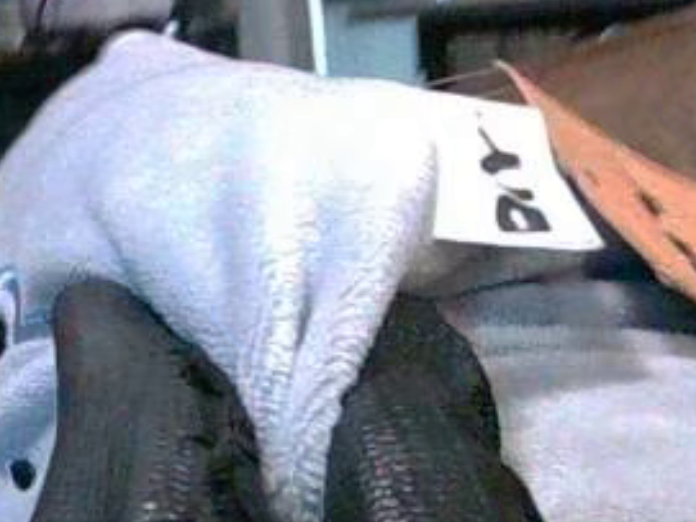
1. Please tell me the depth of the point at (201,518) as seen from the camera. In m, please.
0.063 metres
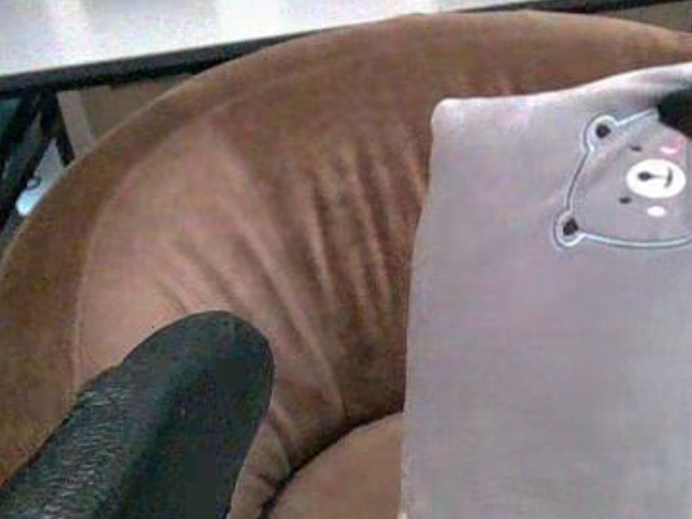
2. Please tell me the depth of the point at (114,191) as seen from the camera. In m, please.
0.689 metres
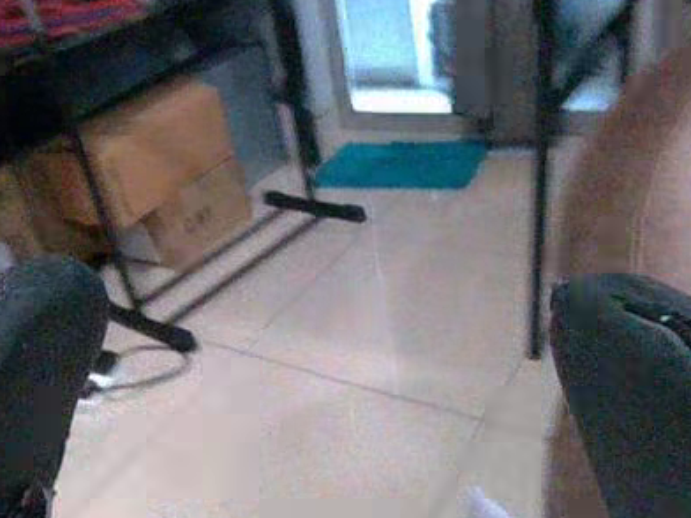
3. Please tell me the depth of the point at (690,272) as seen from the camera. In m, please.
0.692 metres
